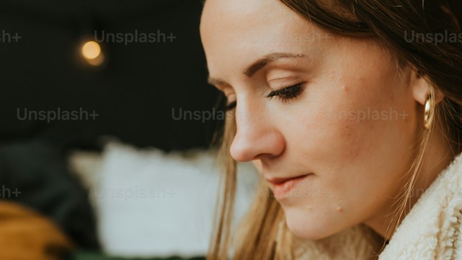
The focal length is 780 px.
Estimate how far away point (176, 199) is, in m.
1.713
